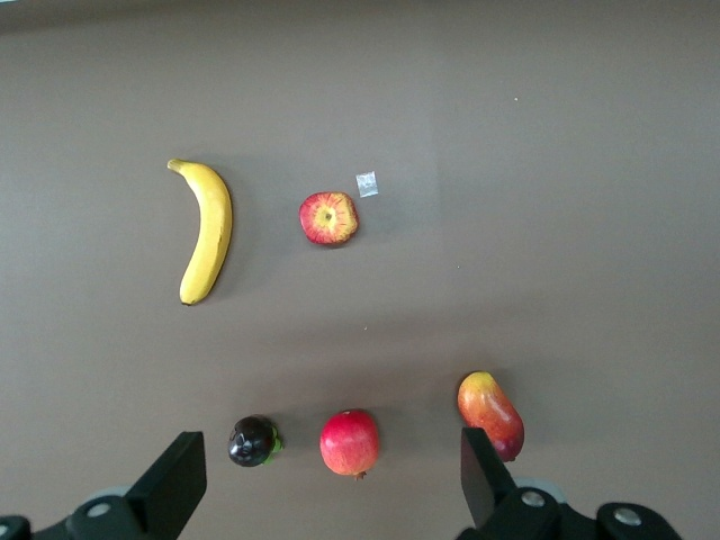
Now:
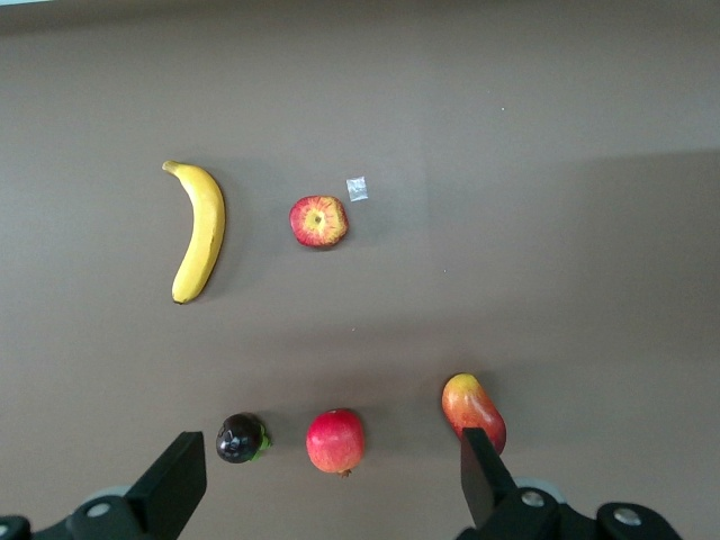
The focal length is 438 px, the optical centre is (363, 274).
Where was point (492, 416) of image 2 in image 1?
[509, 415]
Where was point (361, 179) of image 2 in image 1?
[371, 174]
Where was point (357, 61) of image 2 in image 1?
[365, 52]
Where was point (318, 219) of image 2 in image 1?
[329, 216]
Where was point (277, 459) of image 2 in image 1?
[290, 462]
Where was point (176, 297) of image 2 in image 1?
[183, 298]
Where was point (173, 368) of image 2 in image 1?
[182, 371]
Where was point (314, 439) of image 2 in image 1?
[328, 441]
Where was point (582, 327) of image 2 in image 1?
[600, 323]
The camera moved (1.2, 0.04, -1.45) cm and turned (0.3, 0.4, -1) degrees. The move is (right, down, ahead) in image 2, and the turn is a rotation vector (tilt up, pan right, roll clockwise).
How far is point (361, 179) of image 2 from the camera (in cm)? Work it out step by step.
Same point in image 1: (371, 174)
Lens distortion: small
Corrected for the turn = (371, 174) rotated by (-0.3, -0.4, 1) degrees = (370, 177)
Shift in x = 370 - 361 = 9 px, too small to triangulate
Depth ≈ 58.1 cm
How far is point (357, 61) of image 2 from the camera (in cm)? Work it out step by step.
Same point in image 1: (365, 52)
Lens distortion: small
Corrected for the turn = (365, 52) rotated by (-0.3, -0.4, 1) degrees = (366, 55)
Shift in x = 366 - 357 = 9 px, too small to triangulate
Depth ≈ 56.7 cm
